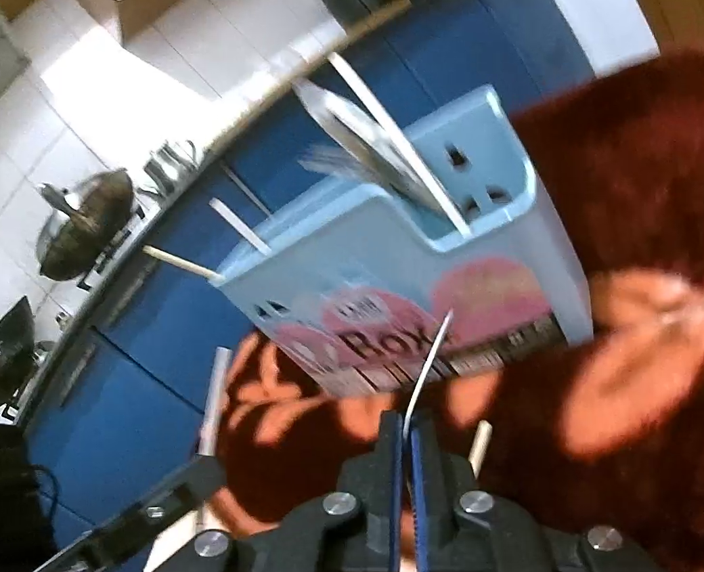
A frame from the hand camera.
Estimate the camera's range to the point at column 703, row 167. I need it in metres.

0.171 m

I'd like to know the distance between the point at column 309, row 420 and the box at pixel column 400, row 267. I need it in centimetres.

14.6 cm

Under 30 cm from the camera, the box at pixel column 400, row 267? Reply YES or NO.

YES

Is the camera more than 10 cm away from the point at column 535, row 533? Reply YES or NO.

NO

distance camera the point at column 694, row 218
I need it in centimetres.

16.3 cm

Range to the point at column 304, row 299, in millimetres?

218 mm

